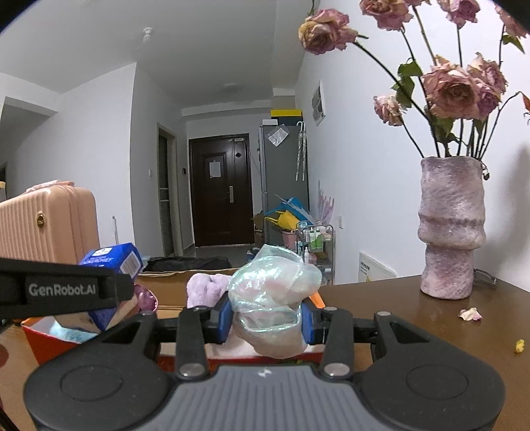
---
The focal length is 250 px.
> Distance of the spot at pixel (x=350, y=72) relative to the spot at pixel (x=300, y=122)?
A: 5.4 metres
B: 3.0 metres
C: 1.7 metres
C
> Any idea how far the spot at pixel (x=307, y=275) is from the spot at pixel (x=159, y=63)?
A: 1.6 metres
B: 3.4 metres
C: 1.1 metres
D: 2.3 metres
B
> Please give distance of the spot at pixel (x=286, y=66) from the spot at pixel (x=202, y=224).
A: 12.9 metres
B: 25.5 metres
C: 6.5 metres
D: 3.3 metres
D
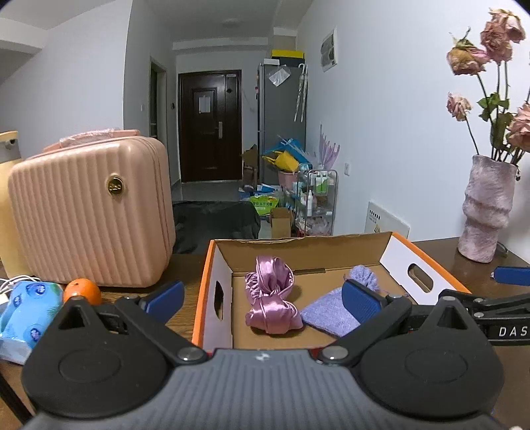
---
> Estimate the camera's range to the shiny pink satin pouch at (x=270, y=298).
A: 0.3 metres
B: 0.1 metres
A
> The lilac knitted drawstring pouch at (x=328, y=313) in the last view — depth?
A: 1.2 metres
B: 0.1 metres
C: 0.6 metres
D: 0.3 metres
D
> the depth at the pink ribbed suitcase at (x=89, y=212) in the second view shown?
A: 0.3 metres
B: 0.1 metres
A
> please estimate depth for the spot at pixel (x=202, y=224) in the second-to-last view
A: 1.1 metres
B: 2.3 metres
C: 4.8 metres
C
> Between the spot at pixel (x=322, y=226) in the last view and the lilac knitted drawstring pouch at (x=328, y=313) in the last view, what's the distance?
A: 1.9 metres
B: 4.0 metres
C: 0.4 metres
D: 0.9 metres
A
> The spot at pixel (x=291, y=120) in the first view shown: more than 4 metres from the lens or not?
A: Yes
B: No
B
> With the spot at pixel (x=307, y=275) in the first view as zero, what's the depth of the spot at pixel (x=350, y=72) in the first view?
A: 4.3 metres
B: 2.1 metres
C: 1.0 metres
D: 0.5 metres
C
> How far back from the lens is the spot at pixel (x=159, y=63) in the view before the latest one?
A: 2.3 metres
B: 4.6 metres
A
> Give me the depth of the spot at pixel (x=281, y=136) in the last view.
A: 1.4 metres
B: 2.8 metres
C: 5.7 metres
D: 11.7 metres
B
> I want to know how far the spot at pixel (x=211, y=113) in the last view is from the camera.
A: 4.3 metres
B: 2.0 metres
A
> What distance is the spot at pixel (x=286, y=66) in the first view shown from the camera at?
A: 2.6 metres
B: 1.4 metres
A
